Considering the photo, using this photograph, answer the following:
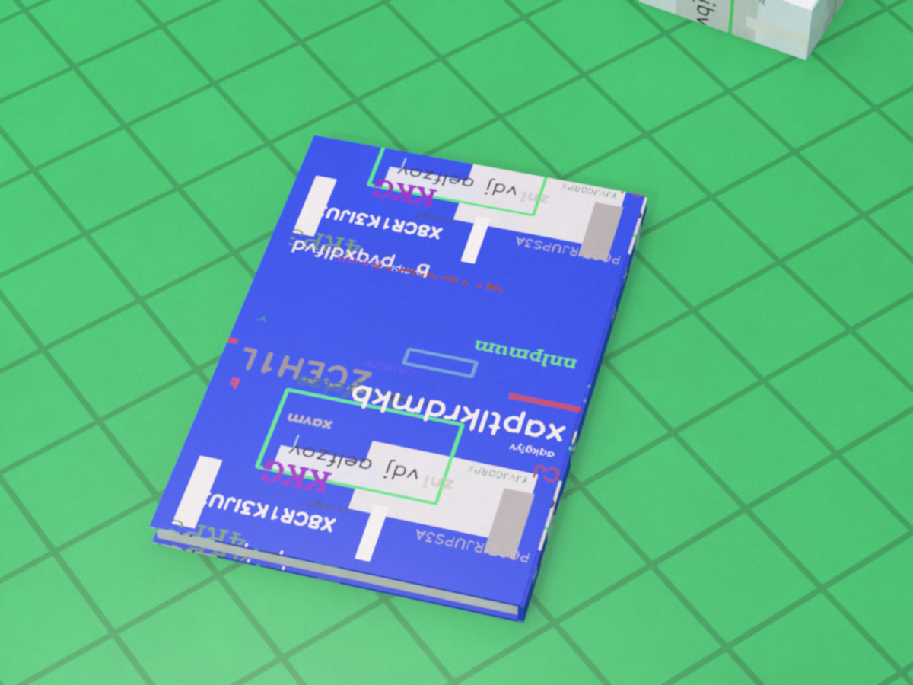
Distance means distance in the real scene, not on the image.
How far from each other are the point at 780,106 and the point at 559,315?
14.3cm

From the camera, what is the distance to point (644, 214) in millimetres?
968

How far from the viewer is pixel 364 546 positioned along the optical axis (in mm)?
867

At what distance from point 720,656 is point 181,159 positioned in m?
0.295

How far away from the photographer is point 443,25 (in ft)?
3.414

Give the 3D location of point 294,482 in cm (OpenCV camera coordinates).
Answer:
(-5.5, 4.7, 88.4)

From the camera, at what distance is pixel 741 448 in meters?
0.903

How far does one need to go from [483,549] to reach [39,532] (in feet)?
0.495

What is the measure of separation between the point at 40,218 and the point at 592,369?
219 millimetres

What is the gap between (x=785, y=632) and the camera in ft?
2.803

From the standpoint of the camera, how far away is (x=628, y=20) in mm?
1041

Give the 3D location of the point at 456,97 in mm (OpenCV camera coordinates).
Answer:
(0, -95, 1015)

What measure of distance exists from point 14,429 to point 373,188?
0.530 feet

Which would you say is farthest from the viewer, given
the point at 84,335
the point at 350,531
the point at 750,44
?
the point at 750,44

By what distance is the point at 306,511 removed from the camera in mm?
876

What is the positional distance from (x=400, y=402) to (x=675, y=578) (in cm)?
11.4

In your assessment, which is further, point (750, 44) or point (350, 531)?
point (750, 44)

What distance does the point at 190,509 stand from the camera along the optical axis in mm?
878

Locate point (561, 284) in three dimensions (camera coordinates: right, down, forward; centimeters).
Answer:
(3.8, -2.1, 93.9)

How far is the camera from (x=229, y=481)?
0.885 metres

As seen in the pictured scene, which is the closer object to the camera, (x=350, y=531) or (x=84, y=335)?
(x=350, y=531)

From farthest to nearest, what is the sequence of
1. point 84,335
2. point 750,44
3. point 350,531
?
point 750,44
point 84,335
point 350,531
